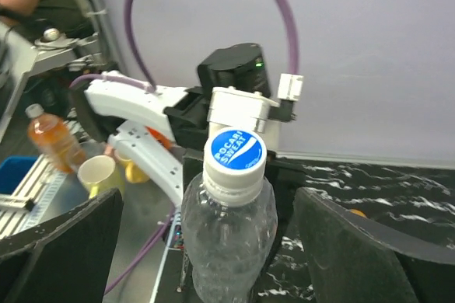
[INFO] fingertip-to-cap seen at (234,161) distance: 24 mm.
